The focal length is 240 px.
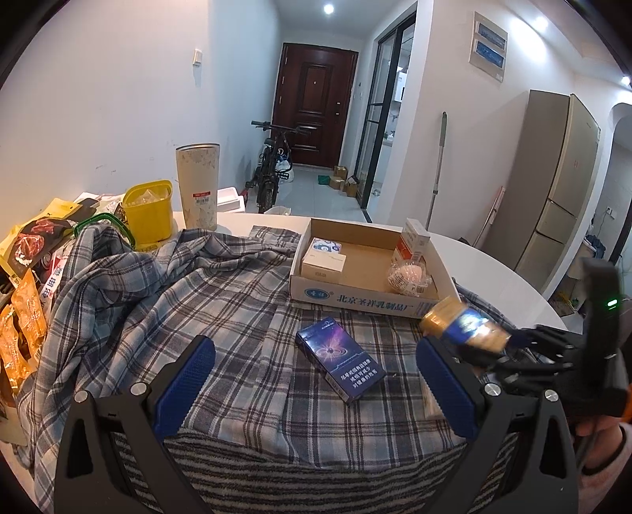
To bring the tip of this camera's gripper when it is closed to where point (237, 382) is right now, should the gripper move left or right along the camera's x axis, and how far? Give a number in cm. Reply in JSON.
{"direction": "left", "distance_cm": 7.9}

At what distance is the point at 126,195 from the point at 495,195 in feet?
7.130

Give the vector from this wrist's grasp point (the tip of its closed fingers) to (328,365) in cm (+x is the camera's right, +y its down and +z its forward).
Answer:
(1.3, 6.5, 10.0)

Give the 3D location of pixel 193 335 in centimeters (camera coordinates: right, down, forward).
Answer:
(-14.3, 8.0, 25.0)

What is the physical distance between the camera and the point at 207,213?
1.355ft

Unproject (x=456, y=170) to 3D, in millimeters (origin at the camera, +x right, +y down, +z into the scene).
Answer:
(975, -671, 1392)

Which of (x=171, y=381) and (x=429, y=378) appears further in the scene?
(x=429, y=378)

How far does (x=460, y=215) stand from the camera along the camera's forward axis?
1588 mm

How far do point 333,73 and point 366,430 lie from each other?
433.6cm

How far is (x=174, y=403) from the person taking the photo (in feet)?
0.220

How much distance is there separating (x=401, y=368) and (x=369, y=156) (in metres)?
2.611

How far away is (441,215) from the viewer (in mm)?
1590

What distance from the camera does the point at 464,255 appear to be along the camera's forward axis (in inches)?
21.36

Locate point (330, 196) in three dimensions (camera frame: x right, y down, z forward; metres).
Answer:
(0.177, -0.857, 2.881)

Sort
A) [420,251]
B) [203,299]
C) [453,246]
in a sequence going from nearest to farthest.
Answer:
1. [203,299]
2. [420,251]
3. [453,246]

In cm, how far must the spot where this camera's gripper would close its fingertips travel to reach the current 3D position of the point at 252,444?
13.3

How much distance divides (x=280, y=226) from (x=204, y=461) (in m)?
0.445

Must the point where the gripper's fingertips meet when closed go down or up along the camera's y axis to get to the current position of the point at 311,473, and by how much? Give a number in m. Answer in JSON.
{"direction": "down", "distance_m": 0.115}

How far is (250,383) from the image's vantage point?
0.218 m

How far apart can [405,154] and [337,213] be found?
1.191 metres

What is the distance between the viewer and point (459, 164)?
1365 mm

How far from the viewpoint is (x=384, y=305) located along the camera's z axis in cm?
30.8

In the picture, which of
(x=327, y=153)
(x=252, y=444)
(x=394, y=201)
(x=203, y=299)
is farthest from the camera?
(x=327, y=153)

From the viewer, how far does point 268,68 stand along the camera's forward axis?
229.4 cm

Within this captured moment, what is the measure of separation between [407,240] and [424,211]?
55.22 inches

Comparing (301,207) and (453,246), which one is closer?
(453,246)
